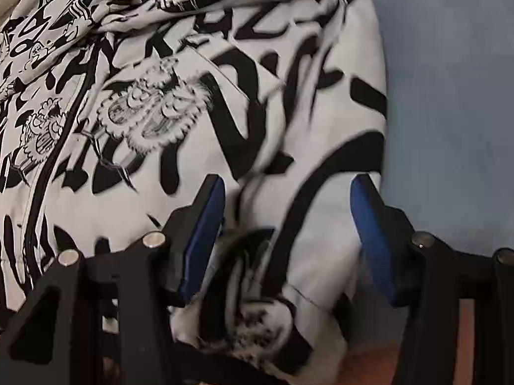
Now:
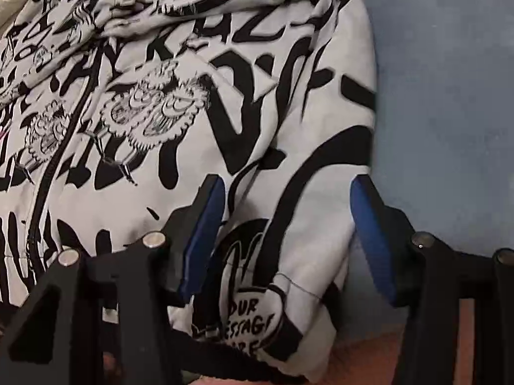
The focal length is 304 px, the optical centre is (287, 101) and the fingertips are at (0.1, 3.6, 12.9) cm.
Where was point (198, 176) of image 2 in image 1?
[199, 179]
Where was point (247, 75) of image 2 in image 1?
[252, 75]
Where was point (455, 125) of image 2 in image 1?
[463, 130]
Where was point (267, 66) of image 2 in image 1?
[272, 65]
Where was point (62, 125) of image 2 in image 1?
[58, 124]
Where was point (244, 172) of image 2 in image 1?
[249, 178]
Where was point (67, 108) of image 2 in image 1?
[63, 106]
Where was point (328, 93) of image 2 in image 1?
[337, 96]
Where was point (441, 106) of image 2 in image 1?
[449, 110]
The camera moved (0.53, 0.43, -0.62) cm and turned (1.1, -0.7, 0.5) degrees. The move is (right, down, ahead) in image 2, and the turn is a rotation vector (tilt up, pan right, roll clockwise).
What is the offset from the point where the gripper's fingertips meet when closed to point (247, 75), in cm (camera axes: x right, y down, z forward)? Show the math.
In image 1: (252, 75)
Lens distortion: small
With the camera's turn undone = (252, 75) rotated by (-1.1, 0.7, -0.5) degrees = (256, 81)
Disparity in x = 256 - 247 = 9 px, too small to triangulate
Depth ≈ 19.0 cm
Right of the camera = (x - centre x) × depth / focal length = (247 - 287) × 19.0 / 304 = -2.5 cm
Down from the camera = (y - centre y) × depth / focal length = (75 - 101) × 19.0 / 304 = -1.6 cm
Offset = (right, down, depth) - fingertips = (-2.5, -1.6, 19.0) - (0.1, 3.6, 12.9) = (-2.6, -5.2, 6.1) cm
Between the fingers? no
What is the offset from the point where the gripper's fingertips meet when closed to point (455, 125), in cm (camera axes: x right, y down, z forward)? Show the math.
In image 1: (463, 130)
Lens distortion: too large to triangulate
Depth ≈ 14.7 cm
Right of the camera ≈ 9.1 cm
Down from the camera ≈ 1.3 cm
Offset = (right, down, depth) - fingertips = (9.1, 1.3, 14.7) - (0.1, 3.6, 12.9) = (9.0, -2.3, 1.8) cm
Between the fingers? no
